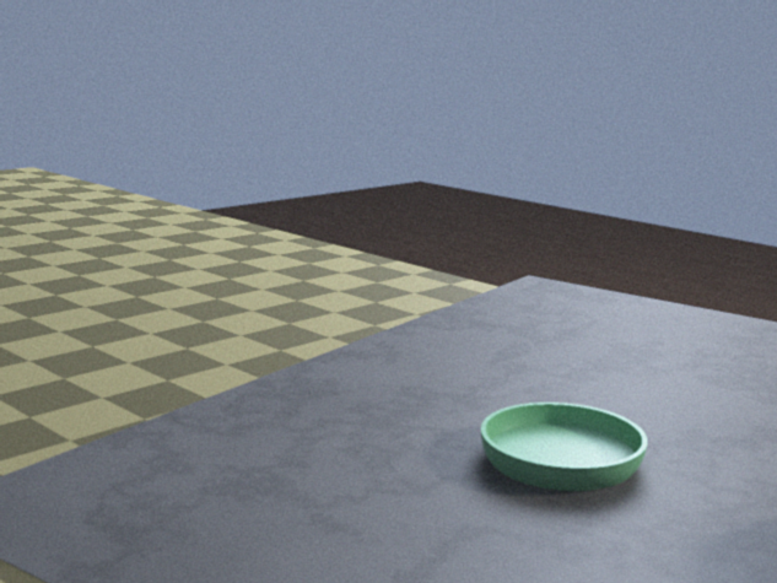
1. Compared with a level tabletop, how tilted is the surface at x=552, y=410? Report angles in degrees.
about 80°
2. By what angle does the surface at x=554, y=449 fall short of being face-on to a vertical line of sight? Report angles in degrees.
about 0°
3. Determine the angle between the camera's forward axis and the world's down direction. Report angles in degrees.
about 75°
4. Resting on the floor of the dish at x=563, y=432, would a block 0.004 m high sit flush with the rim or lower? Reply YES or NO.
YES
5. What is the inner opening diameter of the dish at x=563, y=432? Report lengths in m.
about 0.062 m
